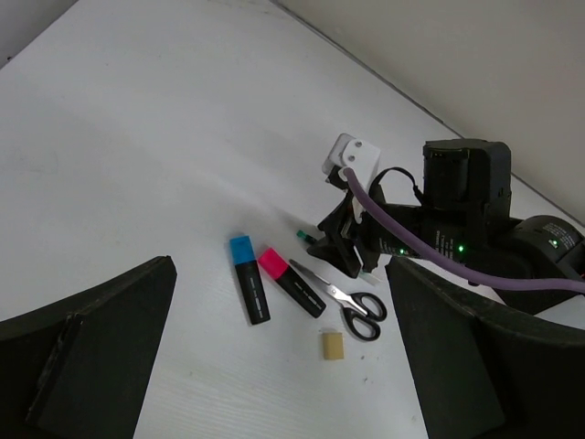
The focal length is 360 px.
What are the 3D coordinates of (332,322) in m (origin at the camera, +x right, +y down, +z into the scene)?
(0.048, 0.126, 0.463)

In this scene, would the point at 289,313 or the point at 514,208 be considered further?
the point at 514,208

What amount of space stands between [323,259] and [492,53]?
1.517 ft

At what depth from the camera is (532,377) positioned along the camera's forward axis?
61mm

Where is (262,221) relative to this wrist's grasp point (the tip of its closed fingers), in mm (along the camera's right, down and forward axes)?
(-36, -20, 316)

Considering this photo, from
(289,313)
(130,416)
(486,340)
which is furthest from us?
(289,313)

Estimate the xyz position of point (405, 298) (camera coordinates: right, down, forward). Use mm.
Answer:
(40, 27, 131)

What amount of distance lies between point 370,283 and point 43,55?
0.496 m

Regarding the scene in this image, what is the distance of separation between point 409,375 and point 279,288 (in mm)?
222

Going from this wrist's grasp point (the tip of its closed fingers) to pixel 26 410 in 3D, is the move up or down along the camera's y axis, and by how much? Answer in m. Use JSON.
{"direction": "down", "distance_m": 0.020}

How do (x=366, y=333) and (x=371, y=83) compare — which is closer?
(x=366, y=333)

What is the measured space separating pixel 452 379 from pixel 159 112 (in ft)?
1.493

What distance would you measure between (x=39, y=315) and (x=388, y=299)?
1.565 ft

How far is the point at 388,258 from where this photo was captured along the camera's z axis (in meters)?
0.539

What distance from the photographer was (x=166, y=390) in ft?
1.172

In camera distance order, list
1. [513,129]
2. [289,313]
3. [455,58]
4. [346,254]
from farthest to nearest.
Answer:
[513,129], [455,58], [289,313], [346,254]

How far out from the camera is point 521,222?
0.305 metres

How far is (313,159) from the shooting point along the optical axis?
0.536 metres

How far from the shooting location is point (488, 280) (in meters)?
0.283

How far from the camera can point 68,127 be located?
0.396m

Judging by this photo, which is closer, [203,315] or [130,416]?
[130,416]

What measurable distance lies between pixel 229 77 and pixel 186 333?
1.173ft

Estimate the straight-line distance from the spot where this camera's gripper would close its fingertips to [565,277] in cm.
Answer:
23.4

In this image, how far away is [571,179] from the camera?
2.489 ft

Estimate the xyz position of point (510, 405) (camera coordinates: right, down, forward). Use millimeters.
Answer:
(42, 35, 68)

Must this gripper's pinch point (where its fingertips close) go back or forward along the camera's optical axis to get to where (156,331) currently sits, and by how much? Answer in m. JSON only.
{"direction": "back", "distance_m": 0.018}

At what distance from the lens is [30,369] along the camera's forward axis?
0.069m
